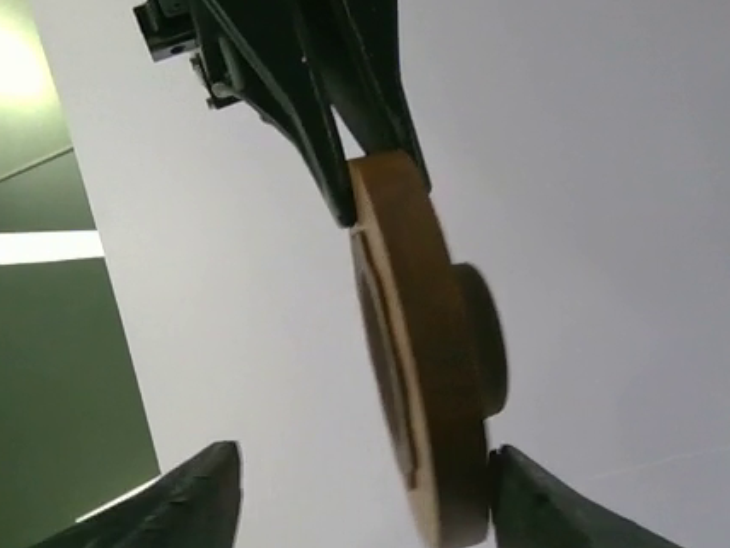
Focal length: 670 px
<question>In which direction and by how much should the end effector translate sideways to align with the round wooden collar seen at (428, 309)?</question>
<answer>0.012 m to the right</answer>
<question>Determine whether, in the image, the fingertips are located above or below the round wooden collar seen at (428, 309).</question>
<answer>below</answer>
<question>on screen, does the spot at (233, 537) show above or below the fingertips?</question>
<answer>below</answer>
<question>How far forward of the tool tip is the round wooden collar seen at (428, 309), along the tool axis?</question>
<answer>0.007 m</answer>
